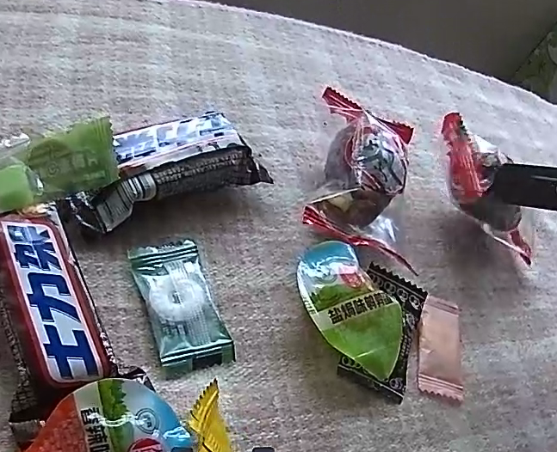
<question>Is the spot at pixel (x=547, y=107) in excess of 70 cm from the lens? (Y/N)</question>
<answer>N</answer>
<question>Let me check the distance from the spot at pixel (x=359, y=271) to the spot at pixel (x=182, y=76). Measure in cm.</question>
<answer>13.1 cm</answer>
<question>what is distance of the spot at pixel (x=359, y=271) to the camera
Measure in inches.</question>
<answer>7.6 in</answer>
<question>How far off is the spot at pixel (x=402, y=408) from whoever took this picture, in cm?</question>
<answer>18.4 cm</answer>
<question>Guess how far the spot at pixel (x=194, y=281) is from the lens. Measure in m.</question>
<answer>0.177 m</answer>
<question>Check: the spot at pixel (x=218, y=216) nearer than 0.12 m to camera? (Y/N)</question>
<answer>N</answer>
